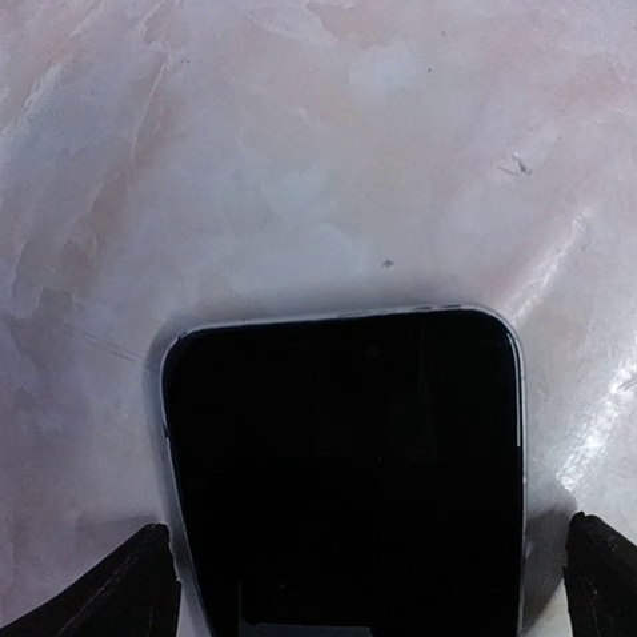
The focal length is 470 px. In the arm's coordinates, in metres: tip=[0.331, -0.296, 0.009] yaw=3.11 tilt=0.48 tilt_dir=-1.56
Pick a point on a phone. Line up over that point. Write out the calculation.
Phone: at (349, 448)
Where the gripper would land: (369, 552)
Gap right in the image ≈ -0.004 m
Gap up in the image ≈ 0.025 m
Image right, in the arm's axes = (cos(yaw), sin(yaw)) = (cos(3.11), sin(3.11)) = (-1.000, 0.032)
Image up, in the arm's axes = (-sin(yaw), cos(yaw)) = (-0.032, -1.000)
Move = gap right × image right + gap up × image up = -0.004 × (-1.000, 0.032) + 0.025 × (-0.032, -1.000) = (0.003, -0.025) m
New position = tip + move = (0.331, -0.296) + (0.003, -0.025) = (0.334, -0.321) m
Length of the move = √(0.003² + (-0.025)²) = 0.025 m
Lined up already (within 0.02 m)? 0.025 ≥ 0.02, so no
